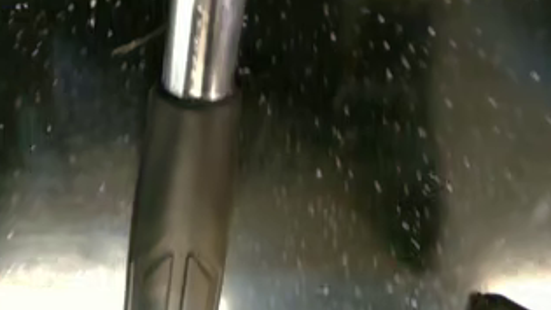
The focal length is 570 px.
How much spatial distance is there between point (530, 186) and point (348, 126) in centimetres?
3.4

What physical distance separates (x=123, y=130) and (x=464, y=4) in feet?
0.18

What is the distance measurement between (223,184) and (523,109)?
4.9cm

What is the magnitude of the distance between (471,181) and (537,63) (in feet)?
0.07

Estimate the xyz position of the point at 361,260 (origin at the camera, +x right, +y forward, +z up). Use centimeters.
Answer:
(1.5, 10.6, -1.9)

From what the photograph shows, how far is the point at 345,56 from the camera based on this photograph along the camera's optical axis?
87 mm

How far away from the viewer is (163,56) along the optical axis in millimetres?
82

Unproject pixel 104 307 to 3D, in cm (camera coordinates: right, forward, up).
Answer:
(-3.1, 10.1, -2.7)

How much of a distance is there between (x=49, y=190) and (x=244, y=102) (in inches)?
1.36

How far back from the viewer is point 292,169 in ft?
0.31

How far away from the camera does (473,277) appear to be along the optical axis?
0.366ft

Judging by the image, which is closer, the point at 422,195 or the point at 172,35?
the point at 172,35

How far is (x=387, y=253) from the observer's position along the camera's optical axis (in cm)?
10.6

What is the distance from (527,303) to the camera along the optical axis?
0.12 metres

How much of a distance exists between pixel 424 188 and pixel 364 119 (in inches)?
0.67

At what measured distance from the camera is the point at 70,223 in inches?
3.66

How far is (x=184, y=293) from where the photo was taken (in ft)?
0.28

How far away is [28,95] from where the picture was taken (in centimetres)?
8.2

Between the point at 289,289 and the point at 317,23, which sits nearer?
the point at 317,23

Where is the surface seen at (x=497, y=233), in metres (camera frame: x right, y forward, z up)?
(0.038, 0.107, -0.014)
